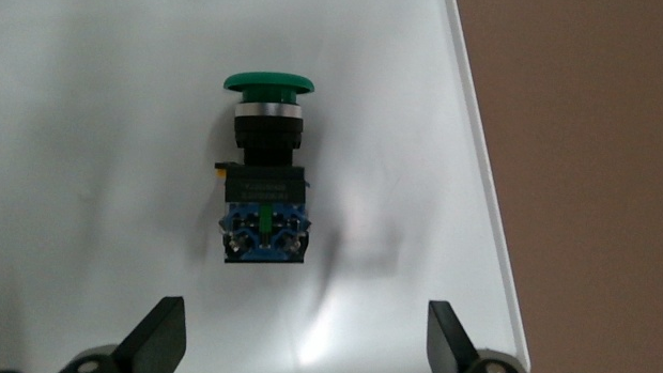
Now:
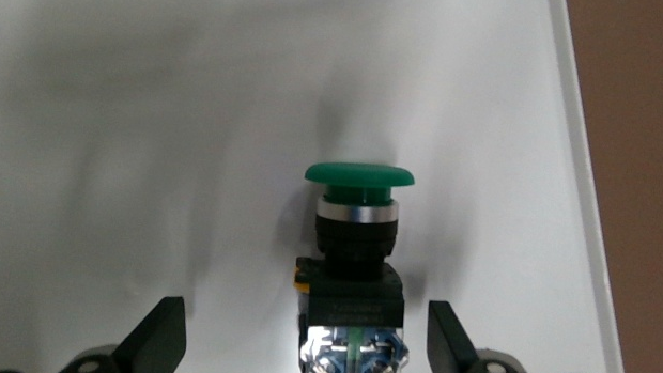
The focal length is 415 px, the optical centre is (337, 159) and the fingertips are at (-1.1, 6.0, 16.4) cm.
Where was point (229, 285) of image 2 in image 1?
[167, 192]
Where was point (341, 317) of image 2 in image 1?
[252, 194]
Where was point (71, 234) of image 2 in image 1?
[33, 147]
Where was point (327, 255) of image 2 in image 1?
[244, 150]
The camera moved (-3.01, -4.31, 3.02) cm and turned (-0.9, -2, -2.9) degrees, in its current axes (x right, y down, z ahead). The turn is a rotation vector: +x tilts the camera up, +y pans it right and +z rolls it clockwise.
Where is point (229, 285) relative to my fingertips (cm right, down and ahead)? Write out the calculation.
Same point in image 1: (167, 192)
Lens distortion: small
Corrected for the turn = (167, 192) rotated by (0.9, 2, 2.9) degrees = (183, 177)
Parallax in y = 177 - 285 = -108 px
Pixels from centre = 177 - 159 = 18 px
Depth = (focal length · move down - pixels from centre · move ahead) / parallax = (415 · (-4.31) - 18 · 3.02) / (-108) = (-1788.65 - 54.36) / (-108) = -1843.01 / (-108) = 17.1 cm
Right of the camera = (x - centre x) · depth / focal length = (229 - 337) · 17.1 / 415 = -4.5 cm
Down from the camera = (y - centre y) · depth / focal length = (285 - 159) · 17.1 / 415 = 5.2 cm
From the fingertips = (right, down, depth) - fingertips = (-4.5, 5.2, 17.1) - (-1.1, 6.0, 16.4) = (-3.4, -0.8, 0.7) cm
Would the fingertips close on that exact spot? maybe
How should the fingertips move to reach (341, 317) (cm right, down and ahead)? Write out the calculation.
Same point in image 1: (252, 194)
Lens distortion: small
Corrected for the turn = (252, 194) rotated by (0.9, 2, 2.9) degrees = (266, 183)
Parallax in y = 183 - 317 = -134 px
Pixels from centre = 183 - 159 = 24 px
Depth = (focal length · move down - pixels from centre · move ahead) / parallax = (415 · (-4.31) - 24 · 3.02) / (-134) = (-1788.65 - 72.48) / (-134) = -1861.13 / (-134) = 13.9 cm
Right of the camera = (x - centre x) · depth / focal length = (341 - 337) · 13.9 / 415 = 0.1 cm
Down from the camera = (y - centre y) · depth / focal length = (317 - 159) · 13.9 / 415 = 5.3 cm
From the fingertips = (right, down, depth) - fingertips = (0.1, 5.3, 13.9) - (-1.1, 6.0, 16.4) = (1.2, -0.7, -2.5) cm
Would the fingertips close on that exact spot? yes
